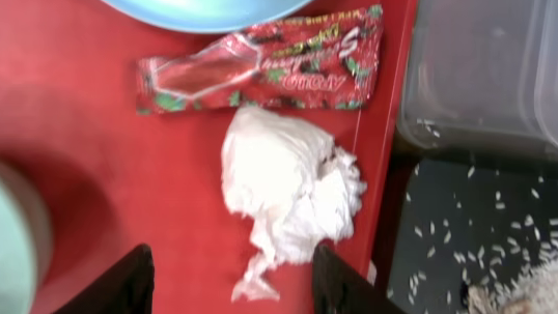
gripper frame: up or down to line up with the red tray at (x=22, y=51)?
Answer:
up
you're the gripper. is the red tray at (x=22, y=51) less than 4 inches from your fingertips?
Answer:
no
